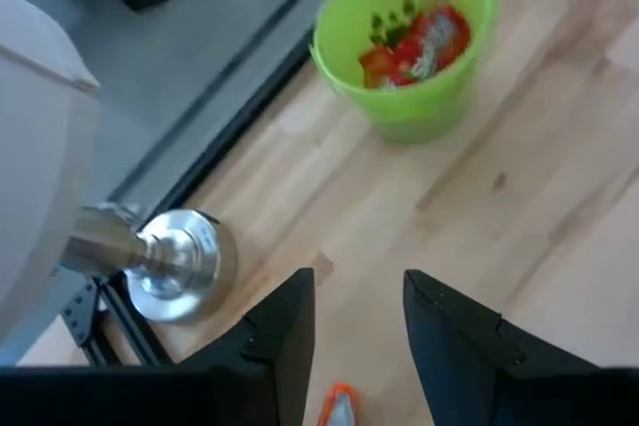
The orange-red candy sits 27cm from the gripper's fingertips.
